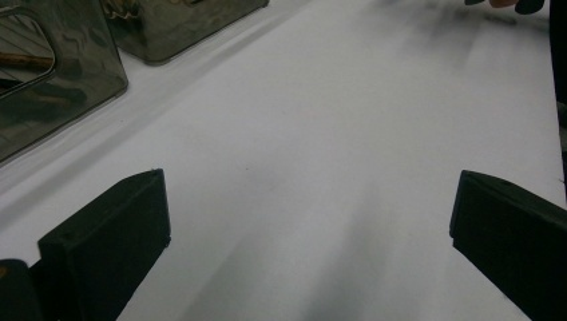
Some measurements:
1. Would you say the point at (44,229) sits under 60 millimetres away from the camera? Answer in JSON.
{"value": false}
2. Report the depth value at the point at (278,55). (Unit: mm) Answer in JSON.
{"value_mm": 233}
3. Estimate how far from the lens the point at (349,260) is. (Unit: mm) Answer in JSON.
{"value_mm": 135}
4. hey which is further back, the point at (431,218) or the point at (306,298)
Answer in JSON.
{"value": "point at (431,218)"}
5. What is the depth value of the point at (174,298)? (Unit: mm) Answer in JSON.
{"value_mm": 116}
